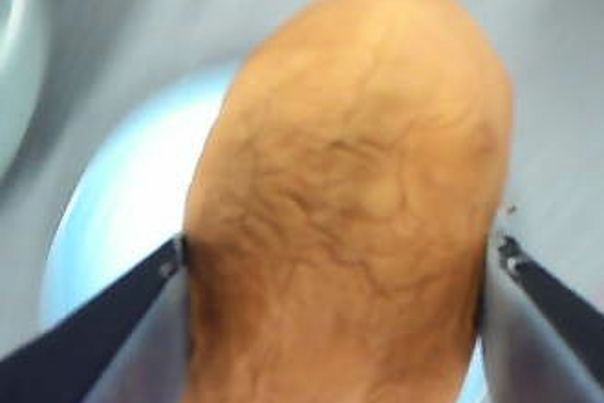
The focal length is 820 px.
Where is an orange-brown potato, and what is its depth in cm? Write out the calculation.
Location: (345, 198)
Edges: (185, 214), (479, 271)
Size in pixels = √((479 − 185)² + (271 − 214)²) = 299 px
True size ≈ 4.4 cm
Depth = focal length × true size ÷ size in pixels = 820 × 4.4 ÷ 299 = 12.1 cm
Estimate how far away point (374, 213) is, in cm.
11.3
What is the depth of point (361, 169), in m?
0.113
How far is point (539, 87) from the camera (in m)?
0.382
